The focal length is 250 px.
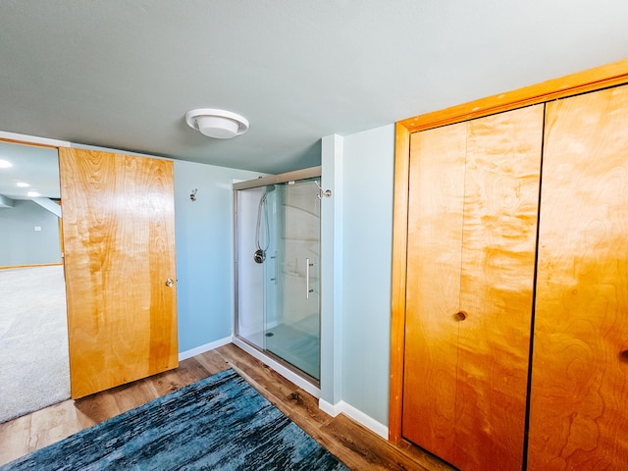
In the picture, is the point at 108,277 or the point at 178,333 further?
the point at 178,333

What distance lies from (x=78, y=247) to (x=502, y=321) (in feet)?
9.87

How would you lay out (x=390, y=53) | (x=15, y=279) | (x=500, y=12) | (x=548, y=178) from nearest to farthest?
(x=500, y=12)
(x=390, y=53)
(x=548, y=178)
(x=15, y=279)

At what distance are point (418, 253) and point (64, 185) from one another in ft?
8.81

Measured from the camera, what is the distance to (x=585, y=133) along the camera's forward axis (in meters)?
1.13

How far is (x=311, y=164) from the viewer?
2.82m

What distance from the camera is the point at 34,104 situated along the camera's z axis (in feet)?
4.52

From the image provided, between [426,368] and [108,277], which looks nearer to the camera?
[426,368]

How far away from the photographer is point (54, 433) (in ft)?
5.83

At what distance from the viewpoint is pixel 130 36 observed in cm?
87

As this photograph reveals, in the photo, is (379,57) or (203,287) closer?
(379,57)

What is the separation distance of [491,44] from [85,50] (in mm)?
1485

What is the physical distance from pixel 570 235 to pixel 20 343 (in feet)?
16.9

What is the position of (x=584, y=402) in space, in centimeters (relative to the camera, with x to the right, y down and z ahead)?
(124, 77, 117)

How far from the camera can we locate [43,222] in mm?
8117

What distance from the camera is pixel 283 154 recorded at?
96.0 inches

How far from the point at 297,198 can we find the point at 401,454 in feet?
7.35

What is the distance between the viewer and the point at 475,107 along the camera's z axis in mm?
1363

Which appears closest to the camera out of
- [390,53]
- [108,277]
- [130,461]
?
[390,53]

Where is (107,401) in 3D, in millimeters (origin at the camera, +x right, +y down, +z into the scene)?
(-1704, 1372, 2104)

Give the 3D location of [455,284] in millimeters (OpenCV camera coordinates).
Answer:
(830, 284, 1493)

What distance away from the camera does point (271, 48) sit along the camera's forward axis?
94 cm

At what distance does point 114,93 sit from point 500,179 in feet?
6.59
